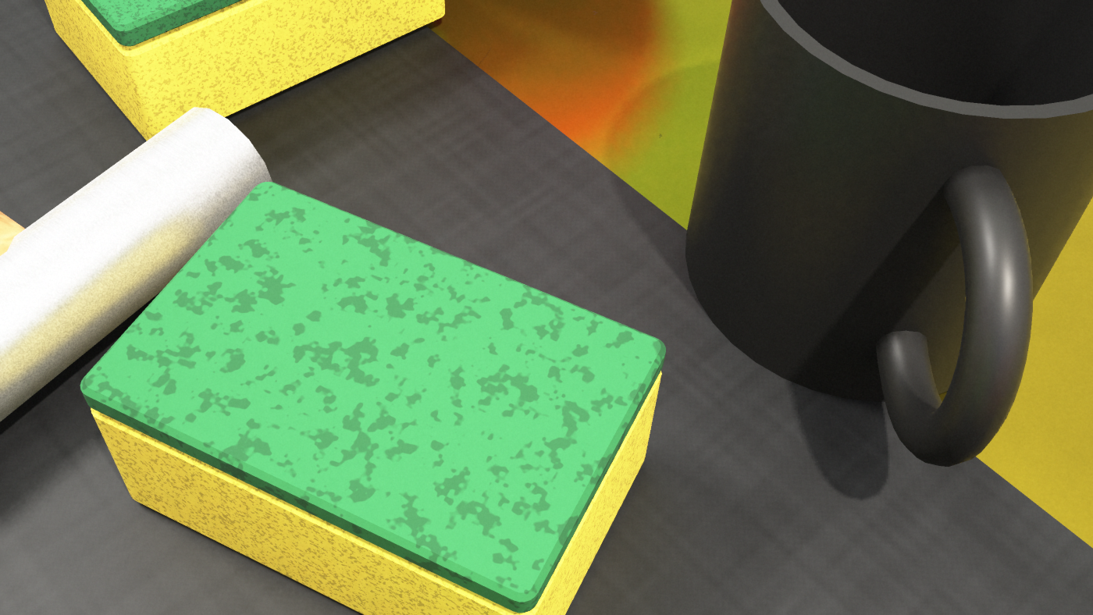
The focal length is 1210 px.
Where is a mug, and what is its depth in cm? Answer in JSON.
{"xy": [881, 192], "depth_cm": 20.8}
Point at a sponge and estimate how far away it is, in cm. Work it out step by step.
Location: (378, 414)
Edge pixels: (133, 322), (614, 518)
Size in pixels = sqrt((614 - 133)^2 + (518 - 322)^2) = 519 px
Actual size: about 9.3 cm
Distance = focal length * actual size / size in pixels = 1210 * 9.3 / 519 = 21.7 cm
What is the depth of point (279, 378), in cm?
20.5
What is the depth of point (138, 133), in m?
0.294
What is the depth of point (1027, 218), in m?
0.212
